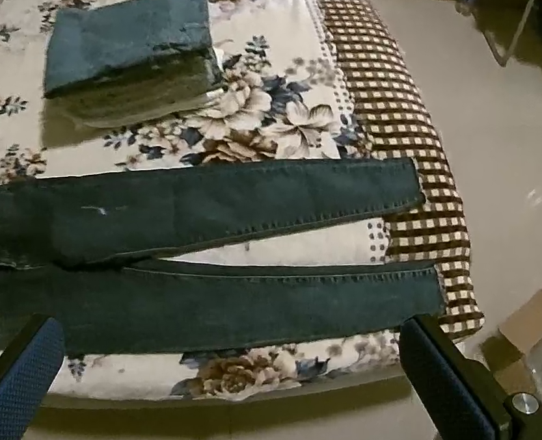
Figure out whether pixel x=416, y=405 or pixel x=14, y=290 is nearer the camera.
pixel x=14, y=290
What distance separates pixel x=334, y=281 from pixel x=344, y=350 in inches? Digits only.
4.6
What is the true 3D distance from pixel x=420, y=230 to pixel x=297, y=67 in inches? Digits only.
16.6
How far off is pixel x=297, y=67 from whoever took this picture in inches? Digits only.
31.7
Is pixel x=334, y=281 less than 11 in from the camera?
No.
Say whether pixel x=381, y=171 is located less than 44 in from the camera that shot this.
Yes.
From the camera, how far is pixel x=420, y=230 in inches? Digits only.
27.0
